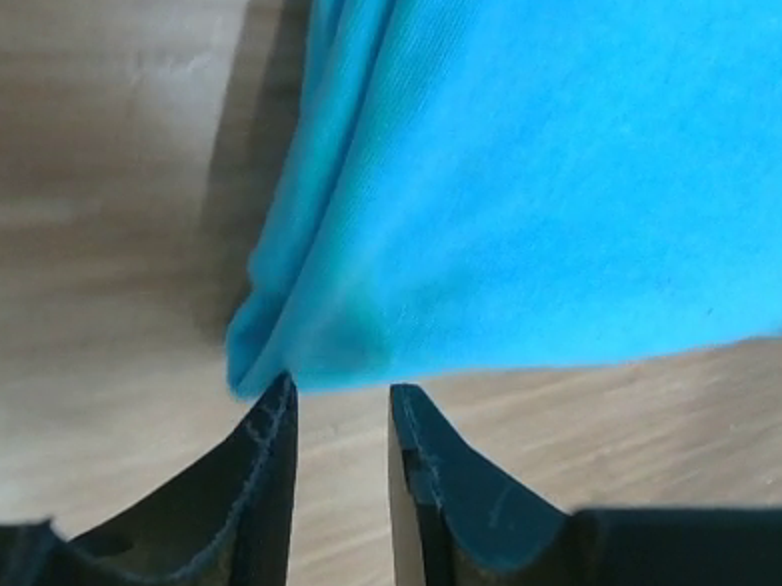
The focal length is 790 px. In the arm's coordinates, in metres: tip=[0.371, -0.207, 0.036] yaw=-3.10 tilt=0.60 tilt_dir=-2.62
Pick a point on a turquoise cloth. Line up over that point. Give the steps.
Turquoise cloth: pixel (645, 67)
Where the gripper would land: (335, 380)
Gap right in the picture: about 0.062 m
Gap up in the picture: about 0.052 m
Picture right, in the arm's axes = (cos(yaw), sin(yaw)) = (cos(-3.10), sin(-3.10)) = (-0.999, -0.042)
Picture up, in the arm's axes = (-sin(yaw), cos(yaw)) = (0.042, -0.999)
Move = gap right * picture right + gap up * picture up = 0.062 * (-0.999, -0.042) + 0.052 * (0.042, -0.999) = (-0.060, -0.055) m
New position = tip + move = (0.371, -0.207) + (-0.060, -0.055) = (0.311, -0.262) m
Distance to move = sqrt((-0.060)^2 + (-0.055)^2) = 0.081 m
Already lined up (within 0.02 m)? 0.081 >= 0.02, so no
